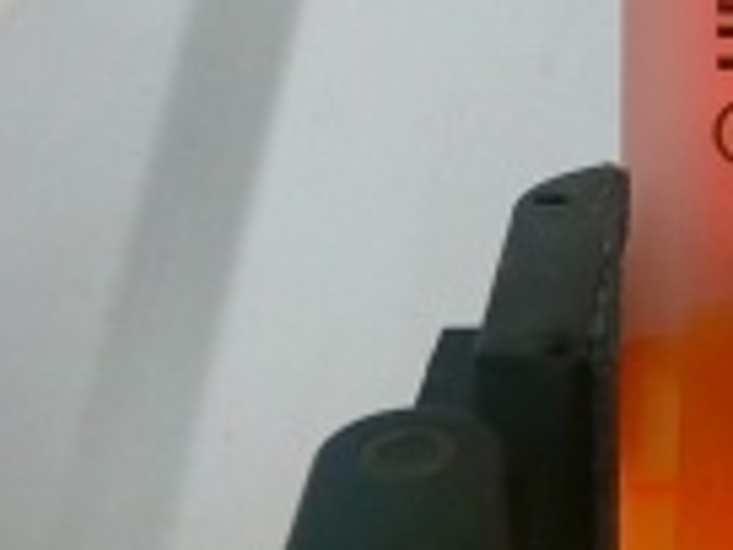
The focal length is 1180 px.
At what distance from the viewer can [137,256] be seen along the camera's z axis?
0.198m

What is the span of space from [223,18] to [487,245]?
9.8cm

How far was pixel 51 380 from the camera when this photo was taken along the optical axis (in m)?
0.190

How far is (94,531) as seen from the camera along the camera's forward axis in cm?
20.3

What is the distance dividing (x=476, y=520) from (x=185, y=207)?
5.79 inches

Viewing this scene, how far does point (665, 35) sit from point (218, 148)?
0.423 ft

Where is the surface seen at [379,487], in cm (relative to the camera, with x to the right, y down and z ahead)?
(0.1, 1.2, 6.6)

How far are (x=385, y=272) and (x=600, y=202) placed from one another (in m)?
0.163

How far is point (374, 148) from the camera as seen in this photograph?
24.0 centimetres

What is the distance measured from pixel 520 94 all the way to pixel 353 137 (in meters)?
0.061

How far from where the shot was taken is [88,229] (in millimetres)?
190

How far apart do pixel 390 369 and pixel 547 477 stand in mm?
184

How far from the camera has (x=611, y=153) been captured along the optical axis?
0.320 m

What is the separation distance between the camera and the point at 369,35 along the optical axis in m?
0.232

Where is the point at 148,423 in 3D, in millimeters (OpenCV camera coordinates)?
(-34, 24, 207)

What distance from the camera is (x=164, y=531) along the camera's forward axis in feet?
0.703

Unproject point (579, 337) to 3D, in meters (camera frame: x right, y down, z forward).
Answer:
(0.013, 0.004, 0.071)

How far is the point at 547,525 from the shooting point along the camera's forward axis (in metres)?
0.073
